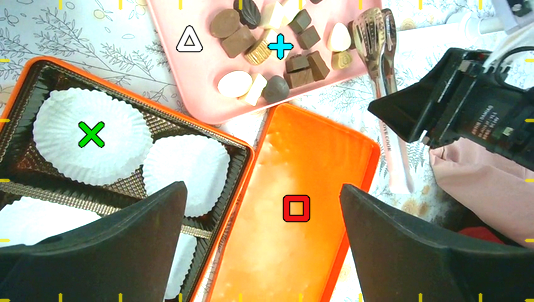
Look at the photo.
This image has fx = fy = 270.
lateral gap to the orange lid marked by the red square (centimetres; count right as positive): 4.2
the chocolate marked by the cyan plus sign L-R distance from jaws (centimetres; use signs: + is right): 1.6
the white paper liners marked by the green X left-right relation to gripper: left
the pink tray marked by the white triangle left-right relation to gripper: left
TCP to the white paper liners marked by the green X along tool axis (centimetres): 9.1
